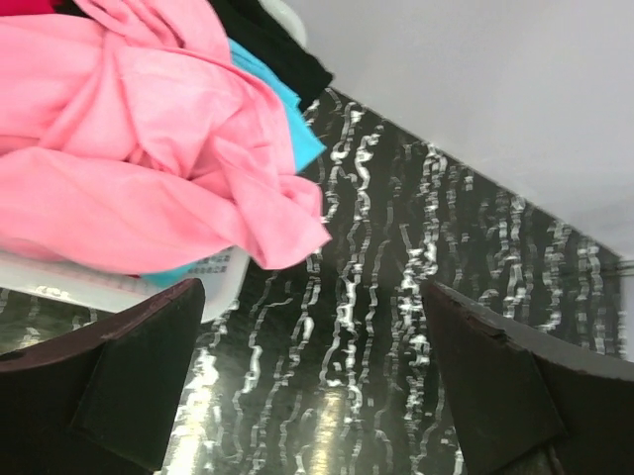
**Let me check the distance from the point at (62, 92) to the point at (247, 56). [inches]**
6.0 inches.

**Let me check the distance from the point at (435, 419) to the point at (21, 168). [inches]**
21.9 inches.

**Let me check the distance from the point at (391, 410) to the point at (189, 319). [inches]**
17.8 inches.

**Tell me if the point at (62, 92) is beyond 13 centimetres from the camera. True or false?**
True.

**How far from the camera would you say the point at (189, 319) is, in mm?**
133 millimetres.

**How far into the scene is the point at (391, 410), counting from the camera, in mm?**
514 millimetres.

